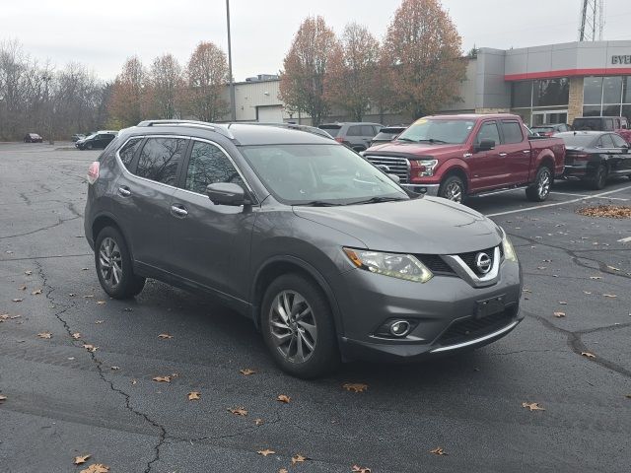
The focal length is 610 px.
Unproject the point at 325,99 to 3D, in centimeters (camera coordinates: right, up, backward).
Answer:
(83, 1101, -4850)

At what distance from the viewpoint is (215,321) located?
5797 mm

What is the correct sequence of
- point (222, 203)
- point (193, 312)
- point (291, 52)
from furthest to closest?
1. point (291, 52)
2. point (193, 312)
3. point (222, 203)

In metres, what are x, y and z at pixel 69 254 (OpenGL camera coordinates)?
(-3.54, -0.26, -8.73)

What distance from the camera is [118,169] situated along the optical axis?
20.7 ft

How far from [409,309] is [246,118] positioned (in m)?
59.6

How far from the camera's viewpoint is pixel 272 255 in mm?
4453

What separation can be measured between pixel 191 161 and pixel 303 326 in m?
2.04

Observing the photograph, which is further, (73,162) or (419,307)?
(73,162)

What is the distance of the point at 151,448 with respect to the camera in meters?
3.51

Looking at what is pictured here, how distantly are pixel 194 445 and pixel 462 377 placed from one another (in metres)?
2.05

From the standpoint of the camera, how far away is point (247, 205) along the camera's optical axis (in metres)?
4.72

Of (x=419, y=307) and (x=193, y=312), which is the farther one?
(x=193, y=312)

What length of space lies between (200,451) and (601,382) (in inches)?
115

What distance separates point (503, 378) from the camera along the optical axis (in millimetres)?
4484

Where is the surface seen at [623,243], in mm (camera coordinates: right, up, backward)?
(4874, -117, -9586)

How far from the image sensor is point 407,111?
44.4 metres

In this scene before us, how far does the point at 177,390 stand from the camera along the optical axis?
429cm

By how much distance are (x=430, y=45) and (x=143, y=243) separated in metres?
40.1

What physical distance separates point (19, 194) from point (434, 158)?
37.5ft

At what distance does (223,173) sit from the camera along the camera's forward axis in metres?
5.11

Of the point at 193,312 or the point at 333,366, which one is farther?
the point at 193,312

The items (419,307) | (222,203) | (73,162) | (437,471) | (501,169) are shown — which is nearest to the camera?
(437,471)
